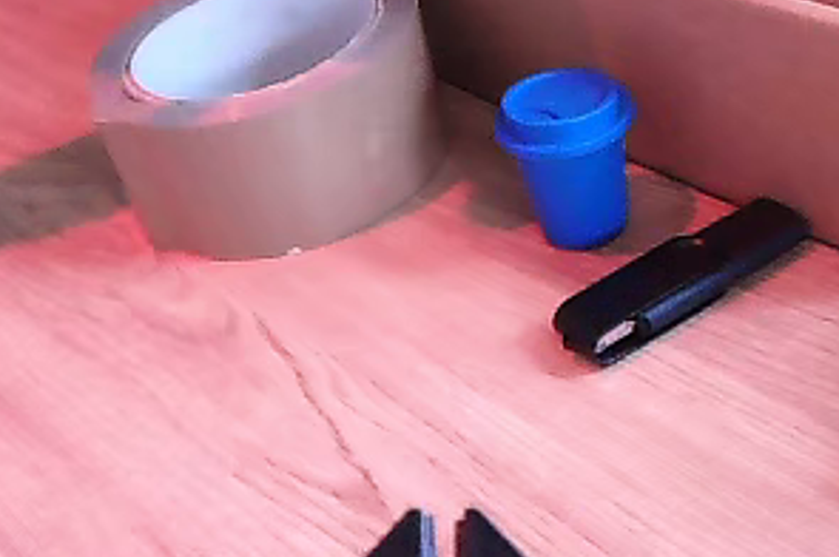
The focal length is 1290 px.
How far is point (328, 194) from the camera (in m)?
0.384
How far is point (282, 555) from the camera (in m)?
0.297
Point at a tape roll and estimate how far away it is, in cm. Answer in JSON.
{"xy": [268, 100], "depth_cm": 36.5}
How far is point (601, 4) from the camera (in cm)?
35.3
